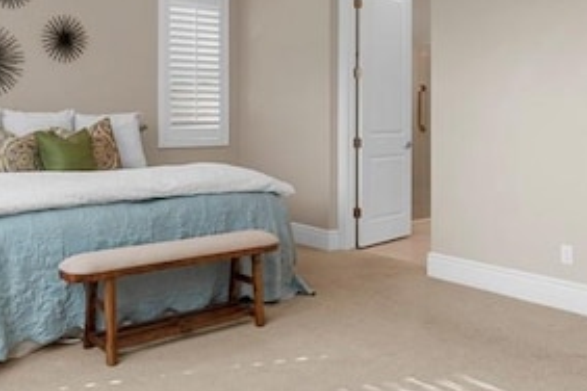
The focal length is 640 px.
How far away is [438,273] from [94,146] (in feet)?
8.21

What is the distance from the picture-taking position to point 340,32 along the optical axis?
5.24m

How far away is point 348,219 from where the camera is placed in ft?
18.1

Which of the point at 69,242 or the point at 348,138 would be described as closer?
the point at 69,242

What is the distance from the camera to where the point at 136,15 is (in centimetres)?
529

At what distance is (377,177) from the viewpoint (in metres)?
5.69

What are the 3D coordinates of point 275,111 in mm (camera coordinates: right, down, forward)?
(-177, -780, 5776)

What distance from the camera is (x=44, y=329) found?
302cm

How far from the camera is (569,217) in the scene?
389 centimetres

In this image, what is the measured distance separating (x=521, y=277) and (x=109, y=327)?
99.8 inches

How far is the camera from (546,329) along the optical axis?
3.62 m

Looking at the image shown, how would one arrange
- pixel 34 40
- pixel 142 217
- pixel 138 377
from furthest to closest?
pixel 34 40, pixel 142 217, pixel 138 377

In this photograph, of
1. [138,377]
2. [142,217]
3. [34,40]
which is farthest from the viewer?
[34,40]

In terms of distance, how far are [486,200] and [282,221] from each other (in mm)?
1329

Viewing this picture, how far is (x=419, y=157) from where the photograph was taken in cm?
697

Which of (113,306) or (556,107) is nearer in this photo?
(113,306)

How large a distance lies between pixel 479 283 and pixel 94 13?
11.7ft

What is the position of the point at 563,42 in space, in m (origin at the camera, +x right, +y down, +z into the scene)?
(1.54, -0.90, 3.79)

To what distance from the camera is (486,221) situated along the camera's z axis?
4.30 m

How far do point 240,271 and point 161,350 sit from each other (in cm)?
77

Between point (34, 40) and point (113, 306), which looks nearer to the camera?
point (113, 306)

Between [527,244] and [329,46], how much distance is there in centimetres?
220

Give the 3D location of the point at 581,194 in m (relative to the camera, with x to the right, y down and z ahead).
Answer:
(1.60, -0.03, 3.82)
